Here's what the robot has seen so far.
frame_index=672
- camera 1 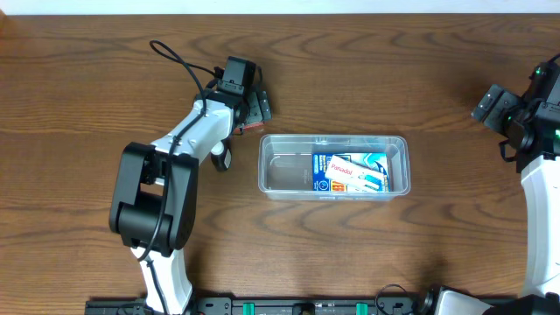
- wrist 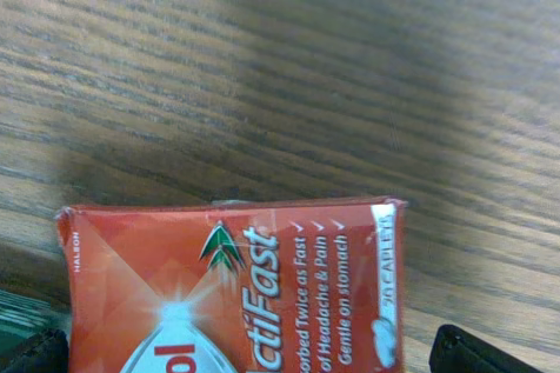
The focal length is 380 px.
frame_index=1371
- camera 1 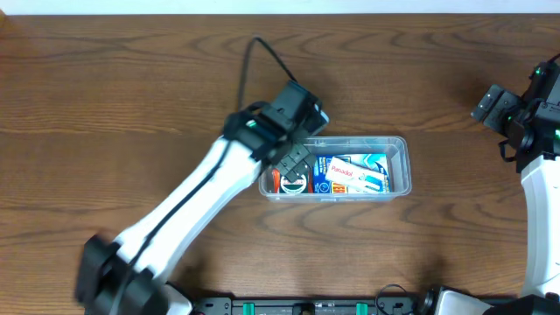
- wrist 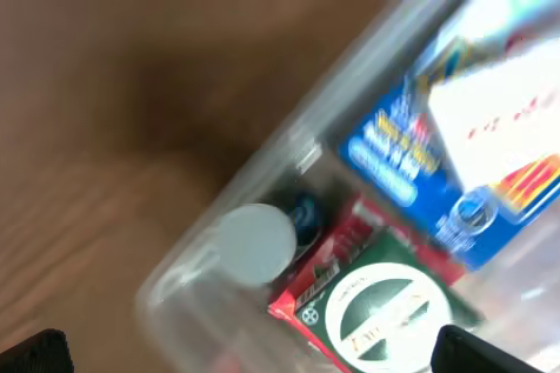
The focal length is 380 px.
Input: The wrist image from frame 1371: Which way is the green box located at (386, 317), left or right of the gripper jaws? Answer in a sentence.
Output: Pretty sure it's right.
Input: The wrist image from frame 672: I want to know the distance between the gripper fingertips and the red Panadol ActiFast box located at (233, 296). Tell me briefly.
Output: 0.017 meters from the fingertips.
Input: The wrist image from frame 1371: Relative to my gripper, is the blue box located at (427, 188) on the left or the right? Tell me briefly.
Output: Confirmed: right.
